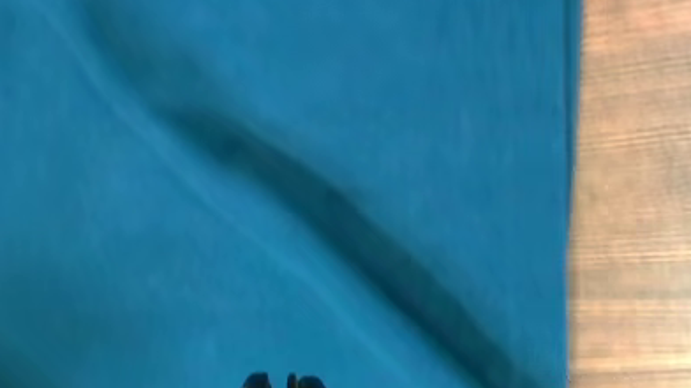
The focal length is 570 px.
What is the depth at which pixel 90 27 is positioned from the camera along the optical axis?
9.19 inches

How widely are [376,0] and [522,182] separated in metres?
0.087

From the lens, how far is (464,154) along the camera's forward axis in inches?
8.71

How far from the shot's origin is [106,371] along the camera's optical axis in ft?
0.912

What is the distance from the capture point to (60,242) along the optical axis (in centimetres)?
26.4

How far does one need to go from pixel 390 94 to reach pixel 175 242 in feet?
0.380

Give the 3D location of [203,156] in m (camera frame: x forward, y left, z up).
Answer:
(0.239, 0.061, 0.016)

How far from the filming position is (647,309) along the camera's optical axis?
0.741ft

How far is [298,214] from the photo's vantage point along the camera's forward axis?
23.8 cm

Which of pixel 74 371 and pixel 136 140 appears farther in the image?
pixel 74 371

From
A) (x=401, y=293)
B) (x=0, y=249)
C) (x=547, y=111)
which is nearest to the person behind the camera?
(x=547, y=111)

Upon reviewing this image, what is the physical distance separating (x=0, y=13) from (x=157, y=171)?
10.0cm

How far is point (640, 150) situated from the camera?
212 millimetres

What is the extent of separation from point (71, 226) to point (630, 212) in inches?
9.35

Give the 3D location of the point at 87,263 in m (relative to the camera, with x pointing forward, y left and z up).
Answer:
(0.264, 0.124, -0.033)

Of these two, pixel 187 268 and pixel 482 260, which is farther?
pixel 187 268

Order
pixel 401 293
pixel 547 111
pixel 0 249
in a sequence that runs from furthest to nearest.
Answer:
pixel 0 249 → pixel 401 293 → pixel 547 111

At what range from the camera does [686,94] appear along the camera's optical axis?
20.6 centimetres

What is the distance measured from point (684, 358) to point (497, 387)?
0.069 m

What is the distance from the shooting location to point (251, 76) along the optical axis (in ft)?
0.746

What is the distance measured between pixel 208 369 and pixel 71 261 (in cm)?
8.4

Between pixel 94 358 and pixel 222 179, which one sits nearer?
pixel 222 179

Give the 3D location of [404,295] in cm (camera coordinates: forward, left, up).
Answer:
(24.0, -2.4, -4.2)
